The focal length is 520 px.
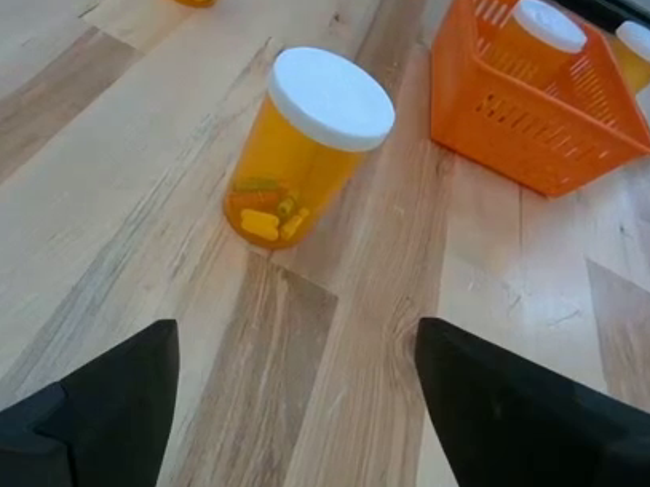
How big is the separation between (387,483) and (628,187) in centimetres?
32.1

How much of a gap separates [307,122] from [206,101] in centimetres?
10.9

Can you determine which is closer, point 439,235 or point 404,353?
point 404,353

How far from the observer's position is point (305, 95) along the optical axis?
6.58 inches

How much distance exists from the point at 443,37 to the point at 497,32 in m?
0.040

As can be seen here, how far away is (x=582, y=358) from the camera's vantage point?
257 millimetres

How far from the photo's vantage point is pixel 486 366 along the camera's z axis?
0.084 m

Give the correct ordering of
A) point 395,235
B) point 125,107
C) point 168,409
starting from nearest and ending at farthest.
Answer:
point 168,409 < point 125,107 < point 395,235

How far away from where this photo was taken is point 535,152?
1.036 feet

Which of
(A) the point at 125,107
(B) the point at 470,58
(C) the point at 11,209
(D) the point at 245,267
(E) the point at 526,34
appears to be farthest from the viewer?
(E) the point at 526,34

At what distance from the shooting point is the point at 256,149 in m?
0.185

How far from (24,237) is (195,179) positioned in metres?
0.075

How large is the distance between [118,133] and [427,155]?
0.175 metres

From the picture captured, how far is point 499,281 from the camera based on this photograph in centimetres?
26.6

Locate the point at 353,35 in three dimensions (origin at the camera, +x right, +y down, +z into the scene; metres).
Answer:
(0.018, -0.143, 0.365)

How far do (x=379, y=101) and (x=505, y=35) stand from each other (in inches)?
7.19

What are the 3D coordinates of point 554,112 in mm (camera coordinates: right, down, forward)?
(120, -69, 292)

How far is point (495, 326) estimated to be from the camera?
24.5 cm

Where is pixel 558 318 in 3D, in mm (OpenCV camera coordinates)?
(112, 37, 268)

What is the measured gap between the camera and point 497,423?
80 millimetres

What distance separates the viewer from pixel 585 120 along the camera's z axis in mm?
293

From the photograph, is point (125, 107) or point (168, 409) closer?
point (168, 409)
